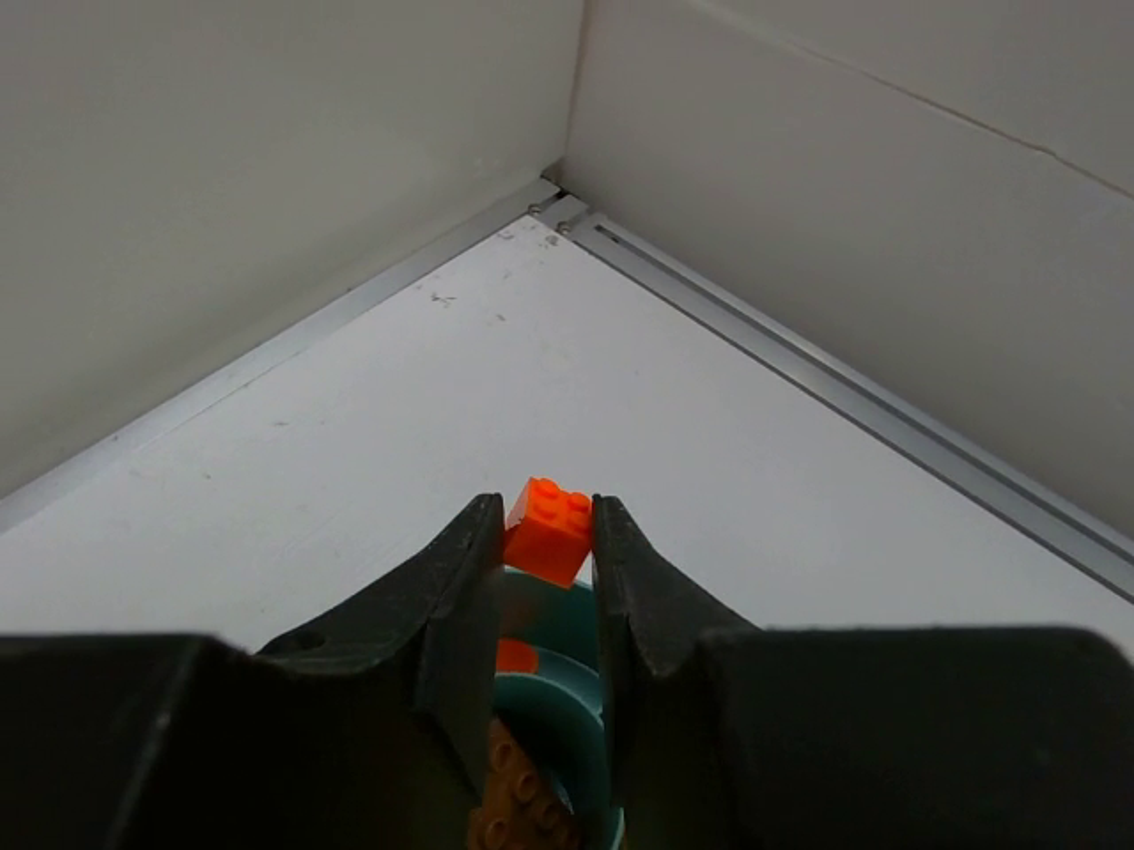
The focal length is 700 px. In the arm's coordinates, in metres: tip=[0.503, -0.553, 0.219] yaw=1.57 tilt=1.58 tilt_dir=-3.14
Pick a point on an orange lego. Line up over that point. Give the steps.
Orange lego: at (550, 521)
Going straight down, the gripper lands at: (544, 510)
Error right in the image ~ 0.001 m
Error up in the image ~ -0.004 m
Image right, in the arm's axes = (cos(yaw), sin(yaw)) = (cos(1.57), sin(1.57)) = (0.001, 1.000)
Image up, in the arm's axes = (-sin(yaw), cos(yaw)) = (-1.000, 0.001)
Move = error right * image right + error up * image up = 0.001 * (0.001, 1.000) + (-0.004) * (-1.000, 0.001) = (0.004, 0.001) m
New position = tip + move = (0.503, -0.553) + (0.004, 0.001) = (0.507, -0.552) m
Distance to move = sqrt(0.004**2 + 0.001**2) = 0.004 m
Lined up to begin with (within 0.02 m)? 0.004 < 0.02, so yes
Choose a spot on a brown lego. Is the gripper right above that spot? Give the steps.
Brown lego: at (521, 815)
Going straight down, the gripper lands at: (544, 510)
Error right in the image ~ 0.004 m
Error up in the image ~ -0.038 m
Image right, in the arm's axes = (cos(yaw), sin(yaw)) = (cos(1.57), sin(1.57)) = (0.001, 1.000)
Image up, in the arm's axes = (-sin(yaw), cos(yaw)) = (-1.000, 0.001)
Move = error right * image right + error up * image up = 0.004 * (0.001, 1.000) + (-0.038) * (-1.000, 0.001) = (0.038, 0.004) m
New position = tip + move = (0.503, -0.553) + (0.038, 0.004) = (0.541, -0.549) m
Distance to move = sqrt(0.038**2 + 0.004**2) = 0.038 m
Lined up (within 0.02 m)? 0.038 >= 0.02, so no
